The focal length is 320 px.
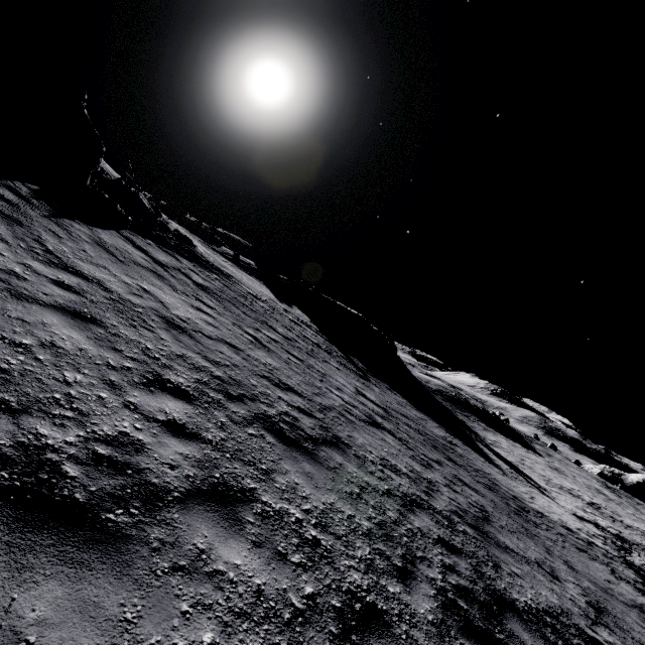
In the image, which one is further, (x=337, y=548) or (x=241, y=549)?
(x=337, y=548)

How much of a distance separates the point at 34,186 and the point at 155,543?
12.5 meters

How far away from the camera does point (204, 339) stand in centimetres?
853

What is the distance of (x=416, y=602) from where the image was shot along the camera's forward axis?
447 cm

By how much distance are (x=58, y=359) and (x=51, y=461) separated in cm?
186

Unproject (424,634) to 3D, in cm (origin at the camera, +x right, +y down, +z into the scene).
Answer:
(128, 389, 402)

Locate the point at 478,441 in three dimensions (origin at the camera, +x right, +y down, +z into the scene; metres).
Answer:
(13.21, 10.13, 27.36)

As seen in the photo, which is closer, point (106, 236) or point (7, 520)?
point (7, 520)

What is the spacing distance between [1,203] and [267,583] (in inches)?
401

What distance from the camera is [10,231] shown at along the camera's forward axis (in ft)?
23.1

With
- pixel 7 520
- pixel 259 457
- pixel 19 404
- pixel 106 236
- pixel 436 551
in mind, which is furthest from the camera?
pixel 106 236

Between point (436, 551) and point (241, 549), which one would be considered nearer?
point (241, 549)

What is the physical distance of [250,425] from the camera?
5980 millimetres

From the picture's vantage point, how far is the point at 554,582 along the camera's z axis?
854 centimetres

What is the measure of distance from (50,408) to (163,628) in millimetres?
2543

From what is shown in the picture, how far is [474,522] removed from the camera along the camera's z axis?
8.80 metres

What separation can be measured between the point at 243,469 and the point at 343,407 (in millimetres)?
6521

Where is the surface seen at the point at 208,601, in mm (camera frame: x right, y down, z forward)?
(-996, 2427, 2809)

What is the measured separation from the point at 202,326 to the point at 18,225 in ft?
15.3

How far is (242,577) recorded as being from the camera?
3.20 m

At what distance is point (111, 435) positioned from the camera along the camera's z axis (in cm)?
377

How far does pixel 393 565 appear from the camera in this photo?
488cm

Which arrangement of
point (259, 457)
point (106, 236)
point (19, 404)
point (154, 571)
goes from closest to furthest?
point (154, 571), point (19, 404), point (259, 457), point (106, 236)
